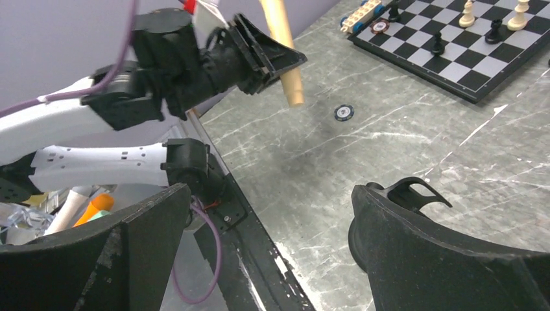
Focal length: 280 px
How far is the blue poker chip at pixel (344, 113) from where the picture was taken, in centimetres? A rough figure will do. I'd estimate 56 centimetres.
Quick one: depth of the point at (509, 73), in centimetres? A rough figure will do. 44 centimetres from the camera.
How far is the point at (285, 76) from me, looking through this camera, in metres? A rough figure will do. I'd say 0.43 metres.
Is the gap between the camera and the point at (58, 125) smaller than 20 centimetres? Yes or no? No
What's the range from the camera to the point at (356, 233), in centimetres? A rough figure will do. Roughly 43 centimetres from the viewpoint.
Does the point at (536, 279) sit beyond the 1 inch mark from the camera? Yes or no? Yes
